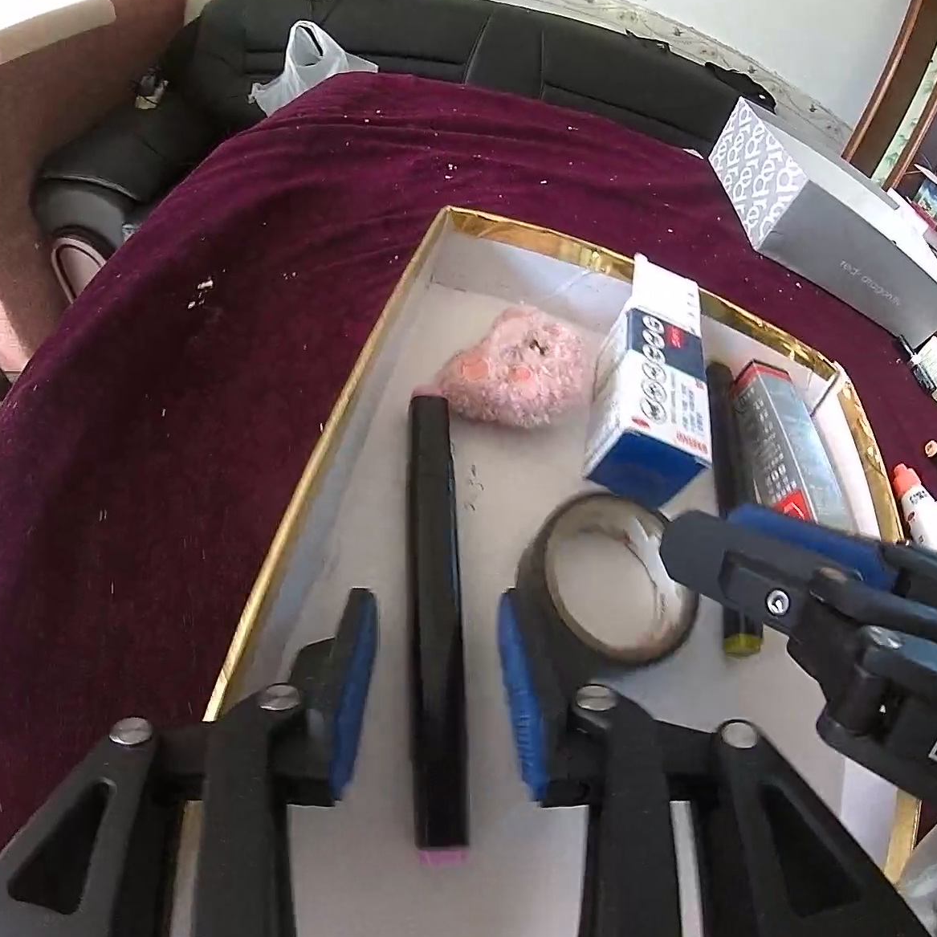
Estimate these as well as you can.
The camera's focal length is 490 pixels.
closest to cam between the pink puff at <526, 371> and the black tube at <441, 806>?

The black tube.

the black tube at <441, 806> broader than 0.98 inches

nope

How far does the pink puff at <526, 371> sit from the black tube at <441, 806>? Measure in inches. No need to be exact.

Around 5 inches.

